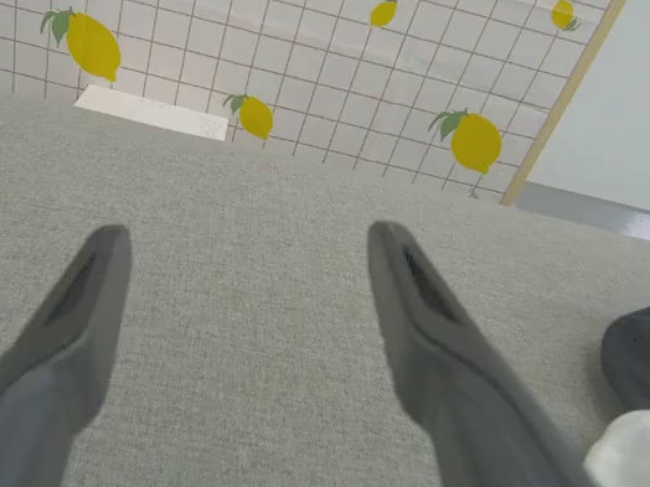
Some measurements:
<question>depth from camera for point (99, 176)
(in centimeters)</question>
<answer>32.5</answer>
<question>How far off is point (598, 294) from whoever took this picture in centimeters?</question>
<answer>38.5</answer>
<question>Say the depth of point (221, 174). (in centimeters)</question>
<answer>36.9</answer>
<question>Let me know the depth of point (560, 302). (in centimeters)</question>
<answer>36.3</answer>
<question>I'm trying to figure out if point (352, 119) or point (142, 170) is closer to the camera. Which?</question>
<answer>point (142, 170)</answer>
